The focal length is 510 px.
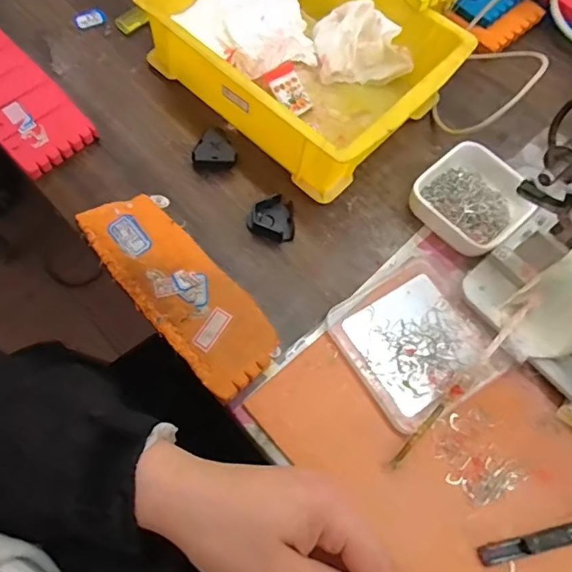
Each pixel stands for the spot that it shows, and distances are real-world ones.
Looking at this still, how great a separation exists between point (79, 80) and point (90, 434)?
365 mm

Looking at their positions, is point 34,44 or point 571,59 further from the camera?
point 571,59

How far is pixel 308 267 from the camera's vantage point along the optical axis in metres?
0.427

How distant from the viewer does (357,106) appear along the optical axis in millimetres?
490

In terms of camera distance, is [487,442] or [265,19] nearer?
[487,442]

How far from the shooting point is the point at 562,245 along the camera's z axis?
38.8 centimetres

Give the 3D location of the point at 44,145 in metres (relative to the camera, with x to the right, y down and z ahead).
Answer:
(-0.214, -0.125, 0.427)

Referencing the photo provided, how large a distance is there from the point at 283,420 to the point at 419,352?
0.385 feet

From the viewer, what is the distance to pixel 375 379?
0.395 m

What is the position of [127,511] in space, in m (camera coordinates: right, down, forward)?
(-0.085, 0.119, 0.264)

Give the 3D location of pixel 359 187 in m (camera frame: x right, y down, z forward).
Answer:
(0.063, -0.088, 0.462)

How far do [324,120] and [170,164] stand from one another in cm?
14.9

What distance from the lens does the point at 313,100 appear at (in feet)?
1.570

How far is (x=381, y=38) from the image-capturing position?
0.458 m

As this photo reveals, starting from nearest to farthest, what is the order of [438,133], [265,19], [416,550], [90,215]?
[416,550] → [90,215] → [265,19] → [438,133]

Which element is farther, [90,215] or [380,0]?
[380,0]

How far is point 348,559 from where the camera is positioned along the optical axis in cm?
26.0

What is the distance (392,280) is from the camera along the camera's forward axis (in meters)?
0.425

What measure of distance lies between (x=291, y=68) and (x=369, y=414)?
31.8cm

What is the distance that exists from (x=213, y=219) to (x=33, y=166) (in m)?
0.164

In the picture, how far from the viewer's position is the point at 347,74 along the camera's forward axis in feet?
1.616

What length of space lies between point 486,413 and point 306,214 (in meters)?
0.207

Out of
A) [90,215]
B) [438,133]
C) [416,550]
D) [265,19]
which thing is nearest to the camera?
[416,550]
